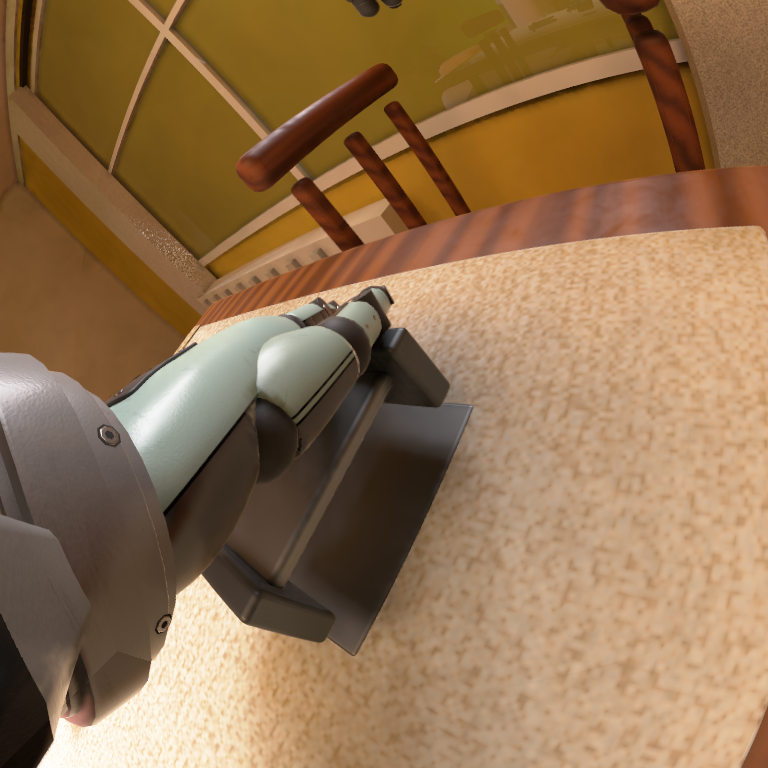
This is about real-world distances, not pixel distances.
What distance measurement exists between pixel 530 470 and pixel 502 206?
10.38 inches

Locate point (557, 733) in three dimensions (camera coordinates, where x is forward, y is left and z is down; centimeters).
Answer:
(7.9, -5.3, 10.7)

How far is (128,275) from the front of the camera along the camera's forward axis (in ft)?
10.46

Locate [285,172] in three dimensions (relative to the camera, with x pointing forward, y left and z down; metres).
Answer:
(0.464, 0.131, -0.282)

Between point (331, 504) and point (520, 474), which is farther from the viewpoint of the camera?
point (331, 504)

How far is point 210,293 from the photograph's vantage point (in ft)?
7.15

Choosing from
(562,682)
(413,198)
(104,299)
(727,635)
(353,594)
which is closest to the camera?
(727,635)

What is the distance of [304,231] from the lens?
1614 millimetres

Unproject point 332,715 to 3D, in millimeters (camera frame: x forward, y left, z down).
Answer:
(122, 21, 137)

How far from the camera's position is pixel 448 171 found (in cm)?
106.3

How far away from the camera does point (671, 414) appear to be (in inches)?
4.80

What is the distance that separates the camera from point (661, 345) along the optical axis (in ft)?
0.46

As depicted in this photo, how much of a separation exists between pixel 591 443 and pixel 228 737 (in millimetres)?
226

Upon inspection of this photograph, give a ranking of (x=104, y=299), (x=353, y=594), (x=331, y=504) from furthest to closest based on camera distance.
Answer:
(x=104, y=299) → (x=331, y=504) → (x=353, y=594)

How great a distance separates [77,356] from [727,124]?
4.63 meters

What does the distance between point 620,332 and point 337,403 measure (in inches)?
5.27

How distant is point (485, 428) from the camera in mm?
175

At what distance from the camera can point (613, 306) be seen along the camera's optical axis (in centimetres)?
16.8

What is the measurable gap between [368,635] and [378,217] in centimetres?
115.4

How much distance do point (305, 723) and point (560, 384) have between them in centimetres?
18.9

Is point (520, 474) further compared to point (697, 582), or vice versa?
point (520, 474)

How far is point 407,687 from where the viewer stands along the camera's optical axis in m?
0.12

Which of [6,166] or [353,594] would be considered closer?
[353,594]
